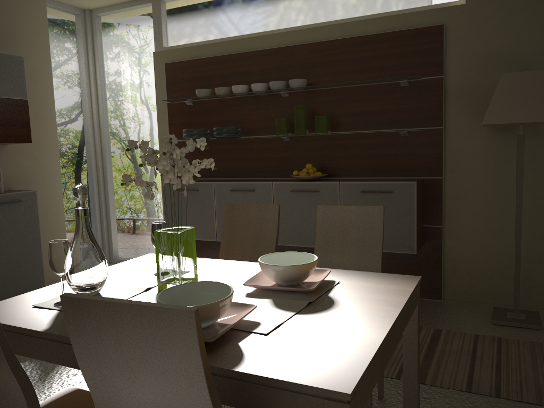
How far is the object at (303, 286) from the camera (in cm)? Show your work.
Opposite edges: (244, 282), (325, 278)
True span ≈ 31.8 cm
Span in the image = √((325 − 244)² + (282 − 278)²) = 81 px
Focal length ≈ 470 px
Distance from the camera = focal length × true span ÷ span in the image = 470 × 31.8 ÷ 81 = 184.5 cm
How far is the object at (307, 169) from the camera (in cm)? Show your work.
Opposite edges: (292, 173), (322, 172)
True span ≈ 25.9 cm
Span in the image = √((322 − 292)² + (173 − 172)²) = 30 px
Distance from the camera = focal length × true span ÷ span in the image = 470 × 25.9 ÷ 30 = 405.8 cm
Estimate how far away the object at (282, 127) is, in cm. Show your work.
Opposite edges: (283, 118), (283, 135)
True span ≈ 15.6 cm
Span in the image = 135 − 118 = 17 px
Distance from the camera = focal length × true span ÷ span in the image = 470 × 15.6 ÷ 17 = 431.3 cm
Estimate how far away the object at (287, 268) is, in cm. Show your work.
Opposite edges: (258, 260), (317, 260)
True span ≈ 23.3 cm
Span in the image = 317 − 258 = 59 px
Distance from the camera = focal length × true span ÷ span in the image = 470 × 23.3 ÷ 59 = 185.6 cm
